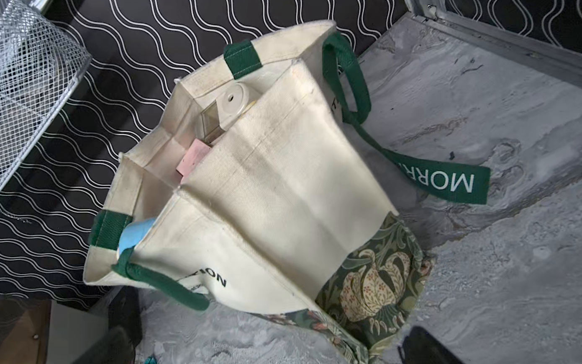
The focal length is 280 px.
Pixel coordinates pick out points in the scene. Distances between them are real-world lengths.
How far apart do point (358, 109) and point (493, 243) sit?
0.569 ft

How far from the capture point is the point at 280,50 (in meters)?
0.320

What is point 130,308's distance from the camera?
549mm

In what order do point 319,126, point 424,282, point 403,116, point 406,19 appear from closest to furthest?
point 319,126 → point 424,282 → point 403,116 → point 406,19

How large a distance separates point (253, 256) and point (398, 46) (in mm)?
419

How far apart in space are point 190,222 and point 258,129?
0.078m

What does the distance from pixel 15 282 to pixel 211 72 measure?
0.733 m

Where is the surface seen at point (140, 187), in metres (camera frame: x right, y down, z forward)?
(-0.186, 0.006, 0.334)

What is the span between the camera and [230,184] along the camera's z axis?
194 millimetres

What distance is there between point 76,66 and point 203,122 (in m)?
0.167

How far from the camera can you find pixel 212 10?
44.8cm

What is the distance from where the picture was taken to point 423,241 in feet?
0.999

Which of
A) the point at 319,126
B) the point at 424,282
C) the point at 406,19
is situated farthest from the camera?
the point at 406,19

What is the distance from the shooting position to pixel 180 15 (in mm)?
440

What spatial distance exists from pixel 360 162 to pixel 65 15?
475mm

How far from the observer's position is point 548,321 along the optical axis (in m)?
0.224

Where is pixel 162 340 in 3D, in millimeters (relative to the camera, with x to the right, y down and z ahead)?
(-229, 263, 481)

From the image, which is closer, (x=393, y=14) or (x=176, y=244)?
(x=176, y=244)

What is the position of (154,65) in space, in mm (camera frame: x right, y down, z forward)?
(-234, -185, 468)

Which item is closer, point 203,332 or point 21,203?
point 203,332

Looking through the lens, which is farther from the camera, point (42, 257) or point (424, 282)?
point (42, 257)

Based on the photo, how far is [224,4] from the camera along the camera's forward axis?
0.449m

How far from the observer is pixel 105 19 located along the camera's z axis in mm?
414
